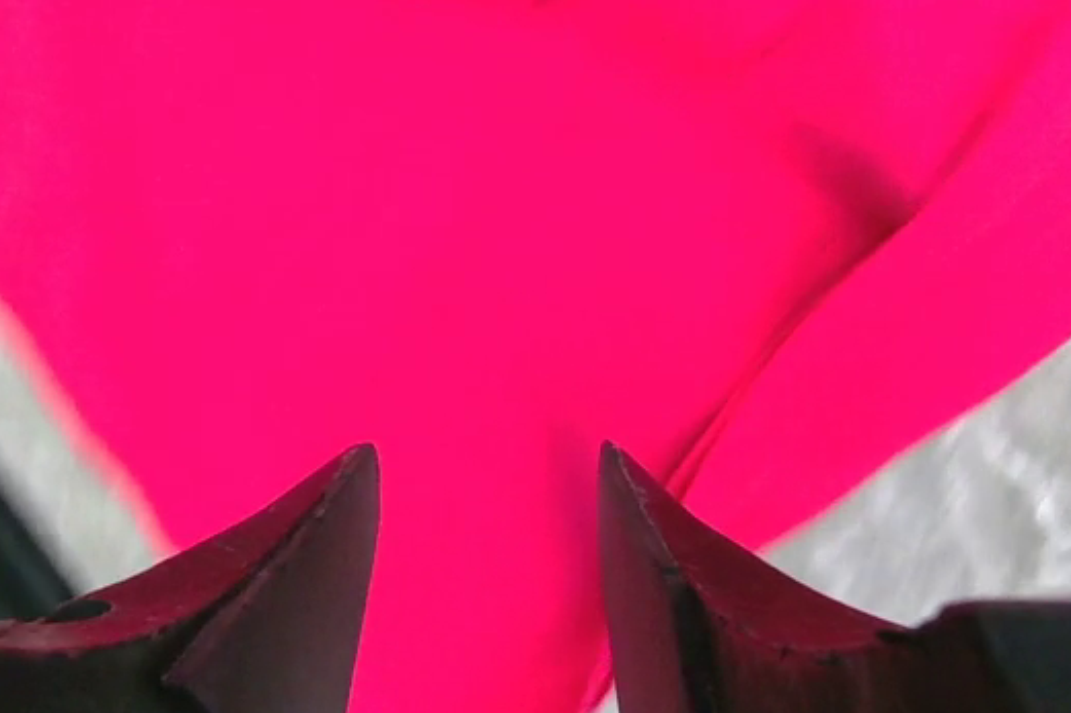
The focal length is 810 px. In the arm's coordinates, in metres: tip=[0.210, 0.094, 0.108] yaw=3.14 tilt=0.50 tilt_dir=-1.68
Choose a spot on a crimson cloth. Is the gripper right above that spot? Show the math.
Crimson cloth: pixel (486, 175)
Going straight down, the gripper lands at: (481, 304)
Error right in the image ≈ 0.002 m
Error up in the image ≈ 0.038 m
Image right, in the arm's axes = (cos(yaw), sin(yaw)) = (cos(3.14), sin(3.14)) = (-1.000, 0.002)
Image up, in the arm's axes = (-sin(yaw), cos(yaw)) = (-0.002, -1.000)
Move = error right · image right + error up · image up = 0.002 · (-1.000, 0.002) + 0.038 · (-0.002, -1.000) = (-0.002, -0.038) m
Target = tip + move = (0.210, 0.094) + (-0.002, -0.038) = (0.208, 0.056) m
Length of the move = √((-0.002)² + (-0.038)²) = 0.038 m
Lined up (within 0.02 m)? 0.038 ≥ 0.02, so no
